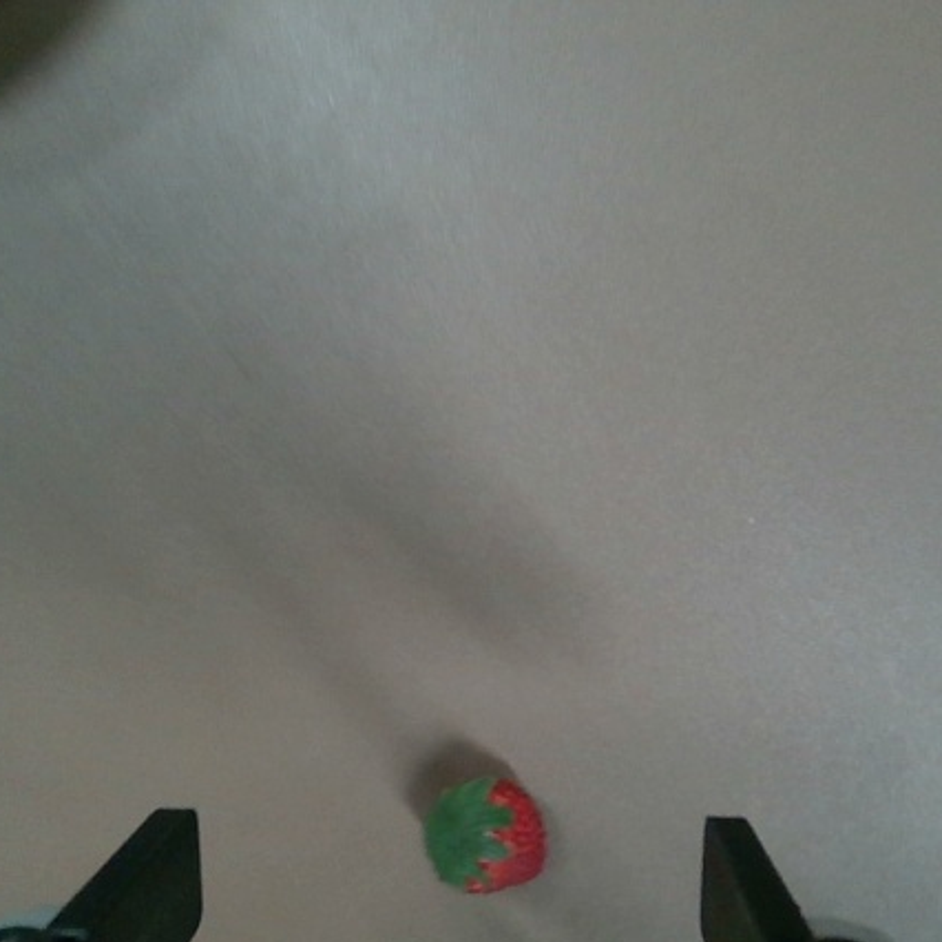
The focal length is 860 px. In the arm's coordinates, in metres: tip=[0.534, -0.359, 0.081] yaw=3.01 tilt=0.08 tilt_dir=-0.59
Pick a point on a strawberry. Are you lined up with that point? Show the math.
Strawberry: pixel (483, 823)
Going straight down, the gripper lands at: (492, 741)
Gap right in the picture ≈ -0.002 m
Gap up in the picture ≈ -0.018 m
Picture right, in the arm's axes = (cos(yaw), sin(yaw)) = (cos(3.01), sin(3.01)) = (-0.991, 0.131)
Picture up, in the arm's axes = (-sin(yaw), cos(yaw)) = (-0.131, -0.991)
Move = gap right × picture right + gap up × picture up = -0.002 × (-0.991, 0.131) + (-0.018) × (-0.131, -0.991) = (0.004, 0.018) m
Target = tip + move = (0.534, -0.359) + (0.004, 0.018) = (0.538, -0.341) m
Length of the move = √(0.004² + 0.018²) = 0.018 m
Lined up (within 0.02 m)? 0.018 < 0.02, so yes
